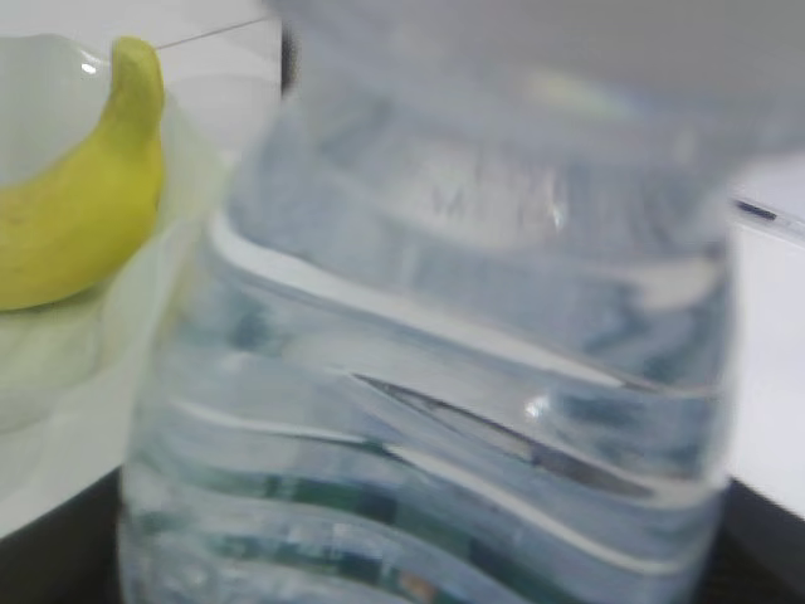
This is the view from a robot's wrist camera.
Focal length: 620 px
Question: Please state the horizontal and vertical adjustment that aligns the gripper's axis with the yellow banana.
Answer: 102 mm to the left, 22 mm up

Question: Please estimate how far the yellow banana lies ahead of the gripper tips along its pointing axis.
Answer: 83 mm

